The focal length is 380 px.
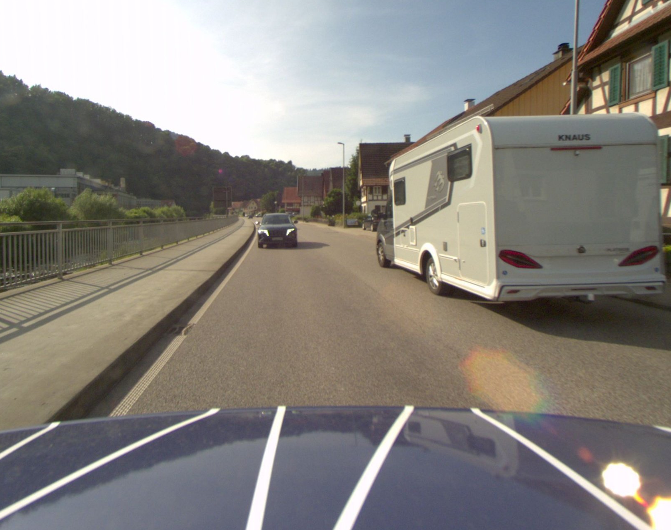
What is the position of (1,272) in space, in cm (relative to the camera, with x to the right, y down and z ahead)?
(-547, 16, 550)

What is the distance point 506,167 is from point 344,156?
31.4 meters

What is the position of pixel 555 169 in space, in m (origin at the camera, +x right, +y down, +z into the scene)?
(2.10, -0.95, 3.96)

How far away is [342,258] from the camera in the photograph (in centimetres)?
1412

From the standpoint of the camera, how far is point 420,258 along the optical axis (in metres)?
7.59

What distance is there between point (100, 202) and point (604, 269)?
281 feet

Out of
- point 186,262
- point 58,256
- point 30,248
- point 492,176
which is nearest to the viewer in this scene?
point 492,176

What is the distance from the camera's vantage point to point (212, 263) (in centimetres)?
1136

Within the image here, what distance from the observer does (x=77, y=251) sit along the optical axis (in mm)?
7795

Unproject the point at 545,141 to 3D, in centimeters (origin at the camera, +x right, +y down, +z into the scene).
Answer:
(204, -124, 397)

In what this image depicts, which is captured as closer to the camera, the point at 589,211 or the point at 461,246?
the point at 589,211

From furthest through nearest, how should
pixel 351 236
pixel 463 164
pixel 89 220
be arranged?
pixel 89 220
pixel 351 236
pixel 463 164

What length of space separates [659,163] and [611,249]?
3.23 feet

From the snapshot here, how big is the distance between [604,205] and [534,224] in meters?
0.60

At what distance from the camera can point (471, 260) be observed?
18.4 feet

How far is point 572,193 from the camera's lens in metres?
4.02

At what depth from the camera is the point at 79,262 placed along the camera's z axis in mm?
7836

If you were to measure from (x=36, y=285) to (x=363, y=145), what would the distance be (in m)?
46.0

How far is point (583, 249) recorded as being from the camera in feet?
13.4

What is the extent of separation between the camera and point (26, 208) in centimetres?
4844

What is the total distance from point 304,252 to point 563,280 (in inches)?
515

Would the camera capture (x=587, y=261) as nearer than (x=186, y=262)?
Yes

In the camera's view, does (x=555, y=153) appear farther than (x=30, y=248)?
No
